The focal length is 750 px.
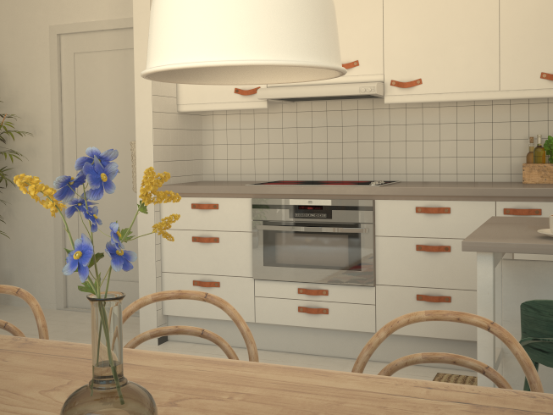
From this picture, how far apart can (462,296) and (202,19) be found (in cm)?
326

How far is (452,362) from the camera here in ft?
4.58

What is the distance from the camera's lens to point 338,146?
14.9ft

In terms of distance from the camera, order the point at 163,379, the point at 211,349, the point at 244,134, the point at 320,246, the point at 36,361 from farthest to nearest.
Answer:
the point at 244,134
the point at 211,349
the point at 320,246
the point at 36,361
the point at 163,379

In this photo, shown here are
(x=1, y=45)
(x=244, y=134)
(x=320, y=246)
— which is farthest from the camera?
(x=1, y=45)

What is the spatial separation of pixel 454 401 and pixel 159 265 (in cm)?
339

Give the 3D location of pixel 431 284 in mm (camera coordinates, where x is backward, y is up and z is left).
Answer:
(-3826, -384, -780)

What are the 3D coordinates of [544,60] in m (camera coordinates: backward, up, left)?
(-3.75, 0.73, -1.33)

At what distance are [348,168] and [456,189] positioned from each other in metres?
0.93

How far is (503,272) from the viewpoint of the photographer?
2529 millimetres

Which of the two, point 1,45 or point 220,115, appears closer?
point 220,115

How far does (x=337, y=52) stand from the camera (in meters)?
0.80

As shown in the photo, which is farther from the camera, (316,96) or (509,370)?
(316,96)

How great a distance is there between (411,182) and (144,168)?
1.54 m

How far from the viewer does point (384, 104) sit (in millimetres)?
4402

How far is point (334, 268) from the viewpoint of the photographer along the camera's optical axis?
4.00 meters

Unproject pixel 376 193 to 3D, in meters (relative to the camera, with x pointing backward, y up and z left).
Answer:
(-3.86, 0.07, -0.51)

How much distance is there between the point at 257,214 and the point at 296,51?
340 cm

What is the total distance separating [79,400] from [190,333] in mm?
758

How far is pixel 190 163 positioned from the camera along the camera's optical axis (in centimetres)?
472

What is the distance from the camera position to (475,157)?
13.9ft

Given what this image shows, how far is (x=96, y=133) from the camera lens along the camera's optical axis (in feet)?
17.1

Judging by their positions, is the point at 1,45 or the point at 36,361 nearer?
the point at 36,361
